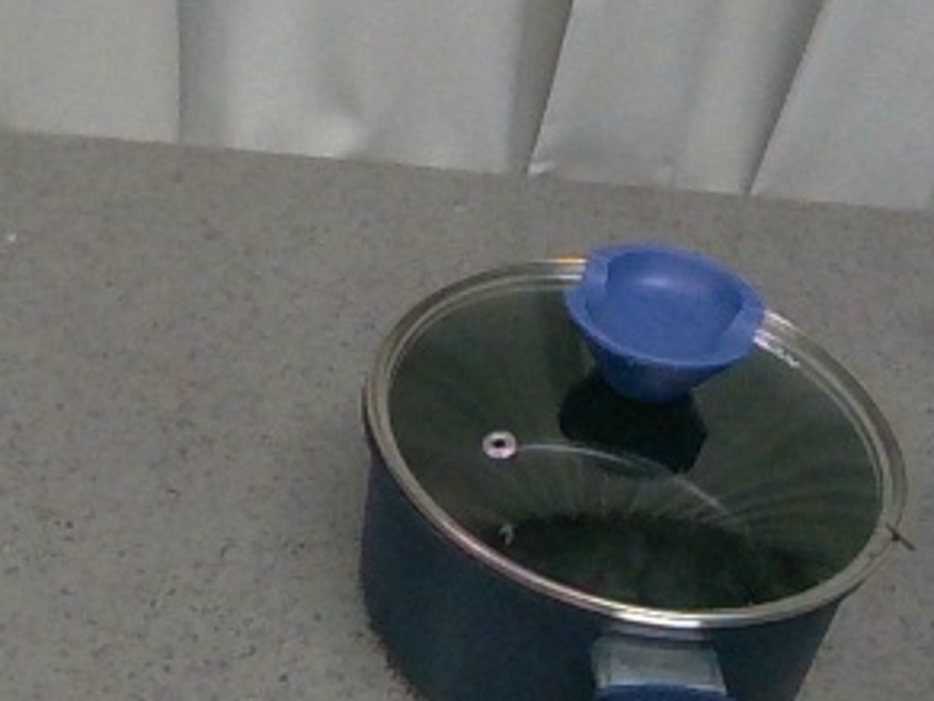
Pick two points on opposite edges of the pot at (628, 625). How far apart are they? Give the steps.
Actual span ≈ 13.7 cm
Opposite edges: (365, 604), (809, 659)
Span in pixels = √((809 − 365)² + (659 − 604)²) = 447 px
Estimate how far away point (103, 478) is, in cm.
49.2
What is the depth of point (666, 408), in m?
0.428
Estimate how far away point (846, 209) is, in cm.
70.6
